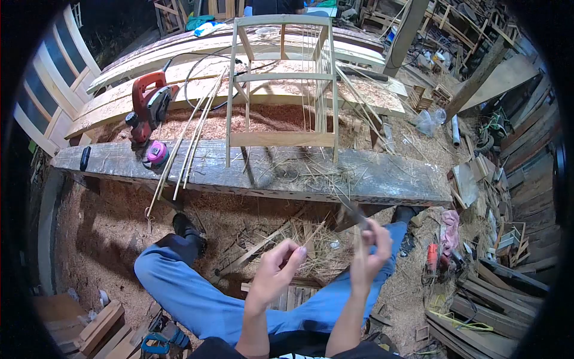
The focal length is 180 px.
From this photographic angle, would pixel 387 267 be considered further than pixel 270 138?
Yes

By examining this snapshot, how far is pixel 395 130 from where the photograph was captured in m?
1.174

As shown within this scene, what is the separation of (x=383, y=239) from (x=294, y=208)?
0.586 metres

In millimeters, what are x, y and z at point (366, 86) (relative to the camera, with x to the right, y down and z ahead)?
(290, -354, 567)

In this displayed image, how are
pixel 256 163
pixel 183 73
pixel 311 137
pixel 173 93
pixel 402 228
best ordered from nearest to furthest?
1. pixel 311 137
2. pixel 256 163
3. pixel 173 93
4. pixel 183 73
5. pixel 402 228

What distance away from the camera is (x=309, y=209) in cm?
85.9

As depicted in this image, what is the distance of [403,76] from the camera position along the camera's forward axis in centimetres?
157.3

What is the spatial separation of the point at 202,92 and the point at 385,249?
0.676 m

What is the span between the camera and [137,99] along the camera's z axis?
0.364 meters

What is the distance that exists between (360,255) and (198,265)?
2.548ft

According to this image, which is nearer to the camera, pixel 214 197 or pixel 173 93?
pixel 173 93

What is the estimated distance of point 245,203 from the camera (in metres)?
0.859

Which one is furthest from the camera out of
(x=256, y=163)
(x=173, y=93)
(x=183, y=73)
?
(x=183, y=73)

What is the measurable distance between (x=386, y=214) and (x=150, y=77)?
125.9 cm

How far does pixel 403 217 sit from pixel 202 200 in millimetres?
1076

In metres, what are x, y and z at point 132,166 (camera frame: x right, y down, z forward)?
(-0.456, -0.045, 0.394)

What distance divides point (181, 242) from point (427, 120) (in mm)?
1750

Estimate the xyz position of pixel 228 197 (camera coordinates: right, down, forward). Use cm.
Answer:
(-28.8, 7.3, 86.5)

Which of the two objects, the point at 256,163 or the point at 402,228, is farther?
the point at 402,228

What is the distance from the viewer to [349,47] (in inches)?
26.17

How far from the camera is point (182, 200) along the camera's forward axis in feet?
2.789

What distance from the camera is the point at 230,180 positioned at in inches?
15.63

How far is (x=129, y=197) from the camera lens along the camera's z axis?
855mm
